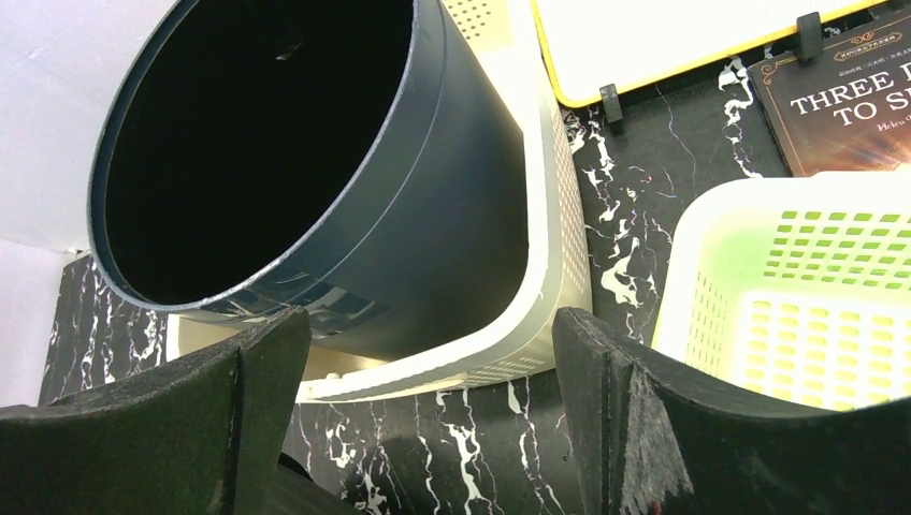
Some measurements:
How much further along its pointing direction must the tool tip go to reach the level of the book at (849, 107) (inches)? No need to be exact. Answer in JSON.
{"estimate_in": 8}
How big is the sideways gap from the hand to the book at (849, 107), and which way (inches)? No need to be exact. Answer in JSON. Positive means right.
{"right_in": 12}
